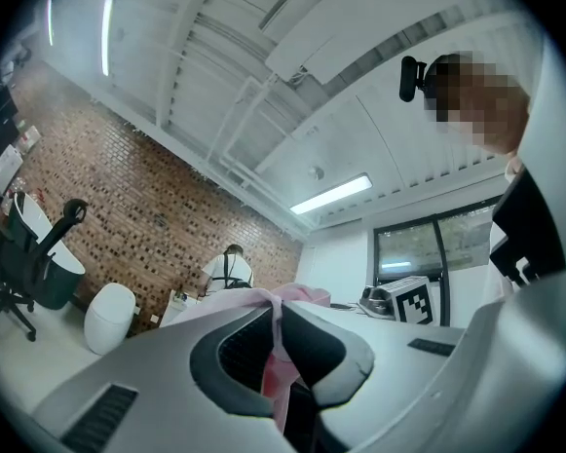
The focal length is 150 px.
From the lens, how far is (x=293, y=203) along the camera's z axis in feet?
8.664

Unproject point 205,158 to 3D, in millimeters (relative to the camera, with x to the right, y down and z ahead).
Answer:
(-1294, -1139, 2128)

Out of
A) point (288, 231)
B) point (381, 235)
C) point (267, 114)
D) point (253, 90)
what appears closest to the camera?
point (253, 90)

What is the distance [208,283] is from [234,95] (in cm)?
205.4

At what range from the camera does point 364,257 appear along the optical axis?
1904mm

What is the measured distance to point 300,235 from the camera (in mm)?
2916

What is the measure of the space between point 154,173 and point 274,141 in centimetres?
173.2

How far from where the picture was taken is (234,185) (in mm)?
2233

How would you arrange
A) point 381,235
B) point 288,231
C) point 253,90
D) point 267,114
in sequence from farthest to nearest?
point 288,231 → point 381,235 → point 267,114 → point 253,90

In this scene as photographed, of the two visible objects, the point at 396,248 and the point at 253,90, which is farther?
the point at 396,248

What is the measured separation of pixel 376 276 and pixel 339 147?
182.1 centimetres

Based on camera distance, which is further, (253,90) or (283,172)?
(283,172)

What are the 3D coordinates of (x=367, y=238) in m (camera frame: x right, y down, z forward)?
(1.278, 0.178, 2.034)

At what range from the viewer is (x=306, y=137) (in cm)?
159.8

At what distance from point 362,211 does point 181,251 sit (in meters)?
2.712

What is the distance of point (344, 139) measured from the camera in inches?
58.24

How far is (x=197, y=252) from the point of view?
1782 millimetres

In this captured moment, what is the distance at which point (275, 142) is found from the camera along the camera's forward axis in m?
1.786

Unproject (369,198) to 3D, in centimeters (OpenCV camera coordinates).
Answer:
(136.9, -44.4, 210.1)

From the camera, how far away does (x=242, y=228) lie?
7.528ft

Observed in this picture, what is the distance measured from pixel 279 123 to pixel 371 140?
1096 mm

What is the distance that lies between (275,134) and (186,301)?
7.707 ft

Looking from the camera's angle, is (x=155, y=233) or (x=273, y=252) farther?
(x=273, y=252)
